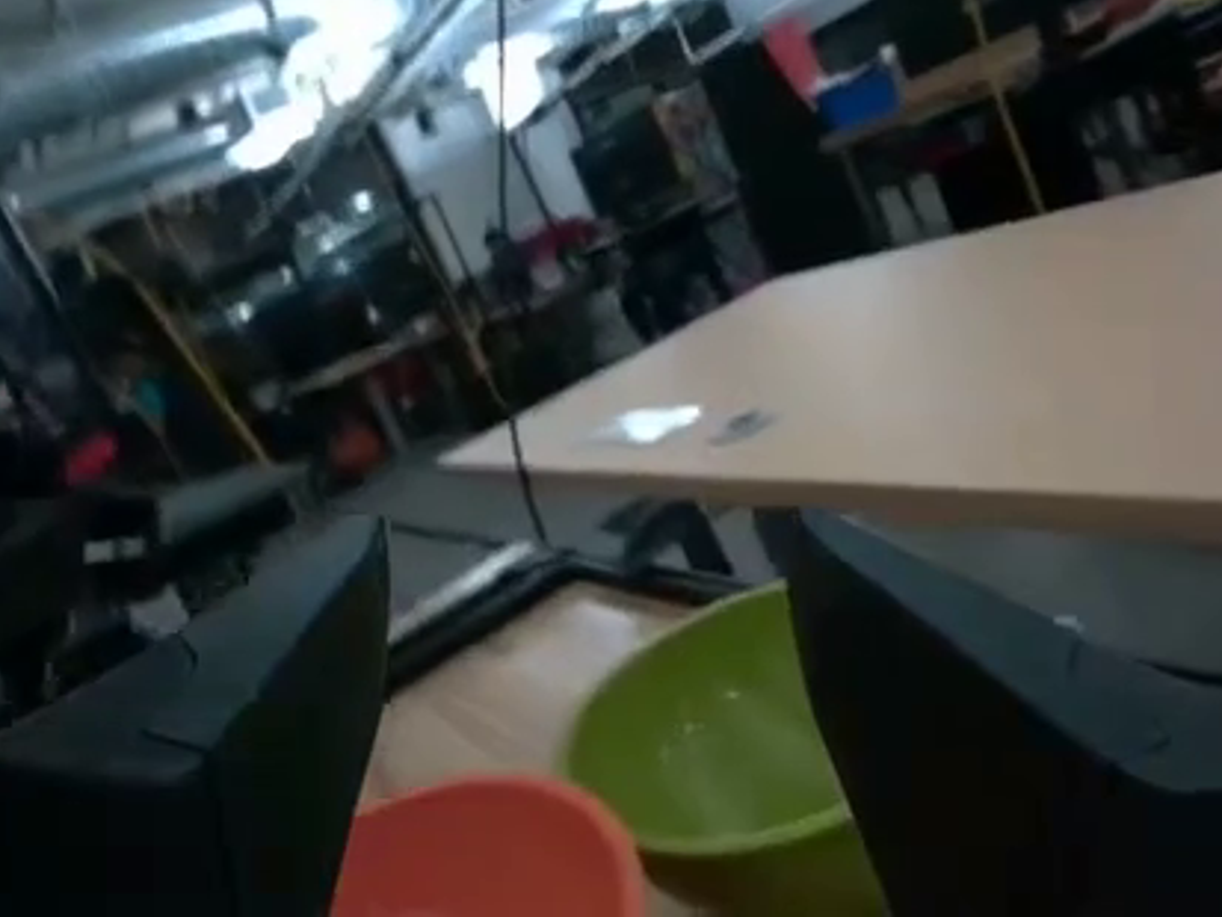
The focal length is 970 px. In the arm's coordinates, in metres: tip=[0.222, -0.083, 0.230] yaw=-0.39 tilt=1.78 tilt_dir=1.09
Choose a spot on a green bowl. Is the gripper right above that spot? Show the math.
Green bowl: pixel (726, 723)
Spot straight below the gripper: below the image
Gap right in the image: about 0.016 m
Gap up in the image: about 0.335 m
Image right, in the arm's axes = (cos(yaw), sin(yaw)) = (cos(-0.39), sin(-0.39)) = (0.925, -0.380)
Image up, in the arm's axes = (-sin(yaw), cos(yaw)) = (0.380, 0.925)
Move = gap right * image right + gap up * image up = 0.016 * (0.925, -0.380) + 0.335 * (0.380, 0.925) = (0.142, 0.304) m
Goal = tip + move = (0.222, -0.083) + (0.142, 0.304) = (0.364, 0.221) m
Distance to move = sqrt(0.142^2 + 0.304^2) = 0.336 m
Lined up (within 0.02 m)? 0.336 >= 0.02, so no
